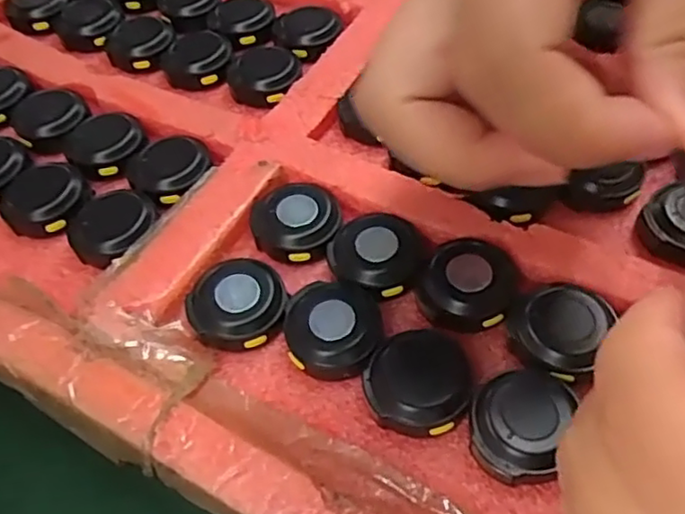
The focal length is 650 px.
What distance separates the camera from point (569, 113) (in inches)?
4.89

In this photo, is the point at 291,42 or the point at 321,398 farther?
the point at 291,42

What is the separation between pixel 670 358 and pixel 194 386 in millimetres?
129

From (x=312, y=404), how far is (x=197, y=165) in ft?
0.328

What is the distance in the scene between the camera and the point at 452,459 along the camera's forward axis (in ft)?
0.590

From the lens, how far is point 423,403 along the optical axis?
179 mm

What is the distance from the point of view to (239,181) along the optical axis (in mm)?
232

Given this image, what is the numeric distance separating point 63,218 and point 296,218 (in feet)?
0.281

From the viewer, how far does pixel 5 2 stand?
0.311 m

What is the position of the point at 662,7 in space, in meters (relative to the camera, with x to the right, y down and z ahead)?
(0.065, -0.051, 0.133)

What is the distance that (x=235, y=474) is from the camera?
17.0 cm

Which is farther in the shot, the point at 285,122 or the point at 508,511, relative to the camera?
the point at 285,122

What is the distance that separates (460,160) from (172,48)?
188mm

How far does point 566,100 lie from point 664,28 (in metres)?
0.029

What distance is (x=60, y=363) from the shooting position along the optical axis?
0.193 meters

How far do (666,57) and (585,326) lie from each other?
0.269 ft

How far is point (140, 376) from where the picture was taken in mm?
190

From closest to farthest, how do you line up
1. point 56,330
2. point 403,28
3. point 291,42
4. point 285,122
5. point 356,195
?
point 403,28 → point 56,330 → point 356,195 → point 285,122 → point 291,42

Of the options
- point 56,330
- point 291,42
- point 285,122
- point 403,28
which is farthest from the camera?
point 291,42

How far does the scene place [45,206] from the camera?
23.2 centimetres

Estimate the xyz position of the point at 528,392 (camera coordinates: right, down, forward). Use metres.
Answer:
(0.050, 0.037, 0.177)

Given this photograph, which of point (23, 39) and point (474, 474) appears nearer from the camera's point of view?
point (474, 474)

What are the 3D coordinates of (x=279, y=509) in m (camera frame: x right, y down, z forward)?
(-0.016, 0.063, 0.164)
